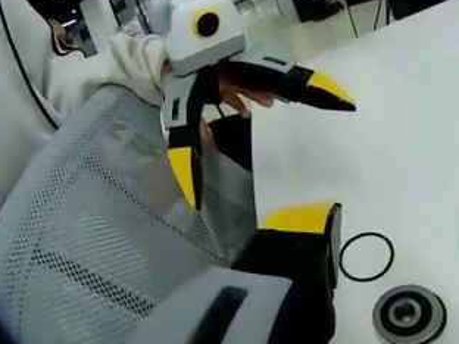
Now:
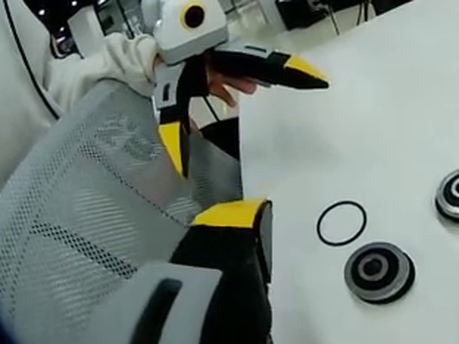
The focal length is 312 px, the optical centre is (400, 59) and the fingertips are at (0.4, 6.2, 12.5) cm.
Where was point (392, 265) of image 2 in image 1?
[425, 311]
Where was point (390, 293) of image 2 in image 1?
[421, 339]
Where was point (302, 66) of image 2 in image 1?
[326, 85]
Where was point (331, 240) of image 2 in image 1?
[356, 275]
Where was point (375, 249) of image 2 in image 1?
[407, 292]
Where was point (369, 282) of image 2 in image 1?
[400, 328]
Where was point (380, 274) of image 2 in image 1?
[412, 320]
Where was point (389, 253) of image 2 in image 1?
[421, 298]
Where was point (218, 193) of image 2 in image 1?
[230, 210]
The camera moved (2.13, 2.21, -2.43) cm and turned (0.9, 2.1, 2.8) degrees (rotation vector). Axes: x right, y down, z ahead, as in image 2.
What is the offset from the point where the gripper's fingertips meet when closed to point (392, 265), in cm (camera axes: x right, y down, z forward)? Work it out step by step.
In image 1: (425, 311)
Lens distortion: too large to triangulate
Depth ~ 15.6 cm
Right of the camera ~ -0.5 cm
Down from the camera ~ 12.3 cm
From the fingertips = (right, down, depth) - fingertips = (-0.5, 12.3, 15.6) - (0.4, 6.2, 12.5) = (-0.9, 6.1, 3.1) cm
Would closing now pinch that exact spot? no
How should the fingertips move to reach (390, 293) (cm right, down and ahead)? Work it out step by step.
In image 1: (421, 339)
Lens distortion: too large to triangulate
Depth ~ 14.1 cm
Right of the camera ~ -0.6 cm
Down from the camera ~ 13.4 cm
From the fingertips = (right, down, depth) - fingertips = (-0.6, 13.4, 14.1) - (0.4, 6.2, 12.5) = (-1.0, 7.2, 1.6) cm
Would closing now pinch that exact spot? no
